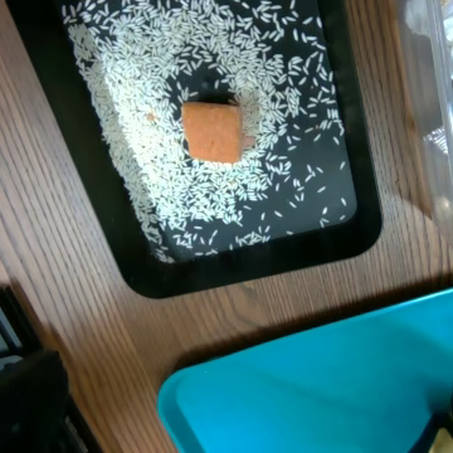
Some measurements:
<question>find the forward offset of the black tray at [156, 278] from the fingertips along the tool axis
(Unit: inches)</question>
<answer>Approximately 7.7 in.</answer>
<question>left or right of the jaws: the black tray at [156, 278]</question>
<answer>Left!</answer>
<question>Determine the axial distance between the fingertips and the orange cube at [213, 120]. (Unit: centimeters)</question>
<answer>It's 19.7 cm.</answer>
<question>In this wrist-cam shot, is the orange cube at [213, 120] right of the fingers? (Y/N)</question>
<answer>N</answer>
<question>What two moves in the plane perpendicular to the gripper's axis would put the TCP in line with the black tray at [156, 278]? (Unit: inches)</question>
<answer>Move the gripper 3.1 in left and 4.0 in down.</answer>
